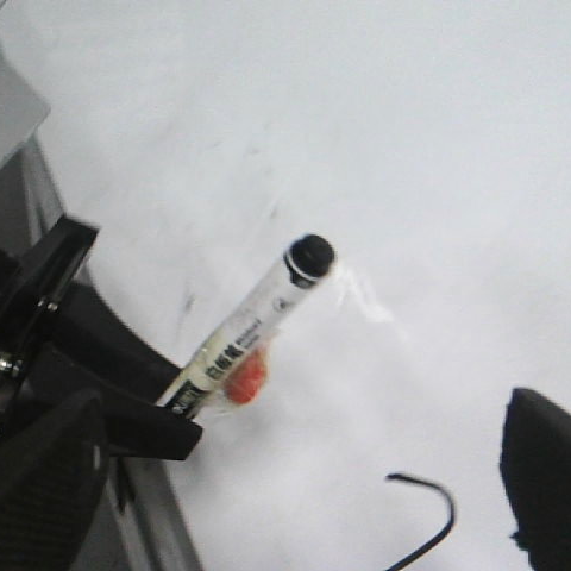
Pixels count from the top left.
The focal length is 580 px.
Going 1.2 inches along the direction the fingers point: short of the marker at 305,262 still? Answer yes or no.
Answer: Yes.
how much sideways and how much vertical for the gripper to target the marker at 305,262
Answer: Left: 0.1 inches, up: 0.5 inches.
